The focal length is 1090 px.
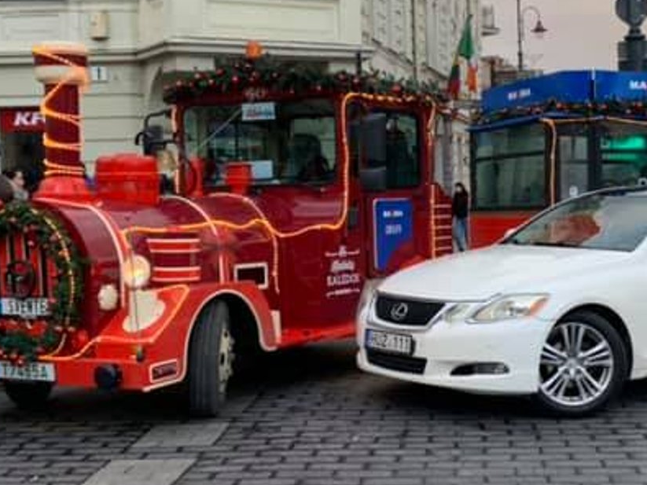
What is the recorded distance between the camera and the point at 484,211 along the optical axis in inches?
505

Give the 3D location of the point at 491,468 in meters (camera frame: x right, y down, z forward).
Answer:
(0.95, 1.27, 6.09)

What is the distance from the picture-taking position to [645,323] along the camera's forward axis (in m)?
7.41

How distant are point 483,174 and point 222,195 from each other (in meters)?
5.13

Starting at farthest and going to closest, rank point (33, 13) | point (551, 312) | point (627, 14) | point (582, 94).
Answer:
point (33, 13) → point (627, 14) → point (582, 94) → point (551, 312)

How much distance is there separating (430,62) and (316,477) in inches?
1169

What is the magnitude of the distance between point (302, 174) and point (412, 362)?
88.2 inches

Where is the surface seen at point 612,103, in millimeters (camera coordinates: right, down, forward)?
(3201, -1543, 11782)

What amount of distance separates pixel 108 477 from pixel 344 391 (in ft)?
8.86

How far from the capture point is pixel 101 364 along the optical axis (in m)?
7.12

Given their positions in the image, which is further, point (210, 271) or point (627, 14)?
point (627, 14)

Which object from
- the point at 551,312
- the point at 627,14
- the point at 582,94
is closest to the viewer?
the point at 551,312

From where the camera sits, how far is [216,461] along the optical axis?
6.56 metres

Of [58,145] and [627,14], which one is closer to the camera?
[58,145]

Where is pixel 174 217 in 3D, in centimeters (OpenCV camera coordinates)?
(-103, -18, 779)

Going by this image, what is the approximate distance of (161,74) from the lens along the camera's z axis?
19085mm

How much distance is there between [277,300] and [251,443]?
173 cm

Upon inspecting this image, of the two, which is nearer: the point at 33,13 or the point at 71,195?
the point at 71,195

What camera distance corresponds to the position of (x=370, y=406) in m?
7.99

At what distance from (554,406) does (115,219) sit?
125 inches

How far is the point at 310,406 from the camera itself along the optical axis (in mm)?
8128

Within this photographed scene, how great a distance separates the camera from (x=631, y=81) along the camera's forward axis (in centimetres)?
1185

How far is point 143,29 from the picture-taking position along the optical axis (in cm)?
1969
